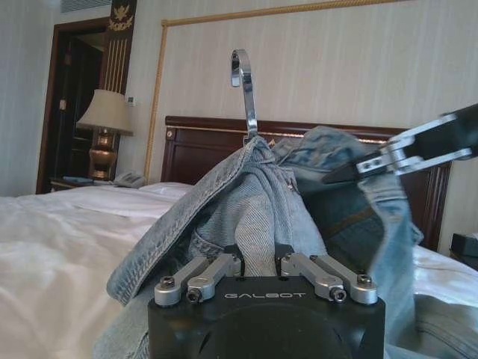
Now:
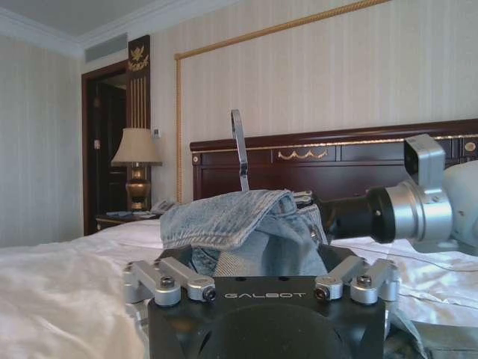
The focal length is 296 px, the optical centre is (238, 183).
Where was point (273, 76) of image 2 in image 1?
[263, 60]
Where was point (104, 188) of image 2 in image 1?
[64, 153]
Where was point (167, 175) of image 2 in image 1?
[137, 147]
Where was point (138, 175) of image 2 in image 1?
[105, 142]
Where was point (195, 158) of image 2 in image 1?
[169, 133]
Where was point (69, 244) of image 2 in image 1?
[15, 200]
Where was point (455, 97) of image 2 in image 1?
[435, 108]
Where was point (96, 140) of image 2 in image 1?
[62, 101]
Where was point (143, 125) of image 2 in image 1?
[118, 90]
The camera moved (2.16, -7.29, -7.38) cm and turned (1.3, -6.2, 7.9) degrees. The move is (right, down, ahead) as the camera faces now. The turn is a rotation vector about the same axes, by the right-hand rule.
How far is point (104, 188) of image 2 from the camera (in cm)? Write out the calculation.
In image 1: (64, 153)
Lens distortion: small
Without the rotation = (64, 153) rotated by (-1.3, 6.2, -7.9) degrees = (103, 182)
Parallax in y = 182 − 188 = -6 px, too small to triangulate
Depth by eye ≈ 350.1 cm
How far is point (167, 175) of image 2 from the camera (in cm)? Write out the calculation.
In image 1: (137, 147)
Lens distortion: small
Without the rotation = (137, 147) rotated by (-1.3, 6.2, -7.9) degrees = (168, 166)
Parallax in y = 166 − 175 = -9 px, too small to triangulate
Depth by eye ≈ 266.1 cm
